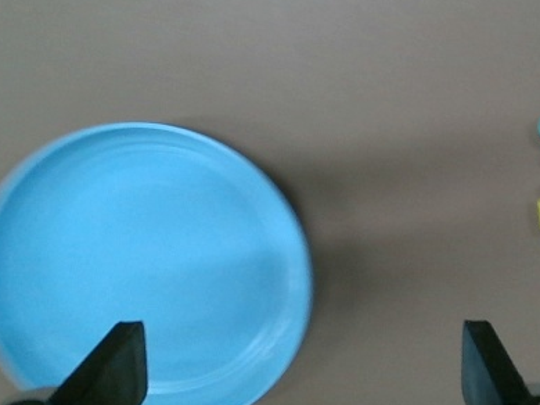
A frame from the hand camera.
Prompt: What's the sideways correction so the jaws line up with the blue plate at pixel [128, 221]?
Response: Left 12.2 cm

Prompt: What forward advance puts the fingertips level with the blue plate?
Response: 17.1 cm

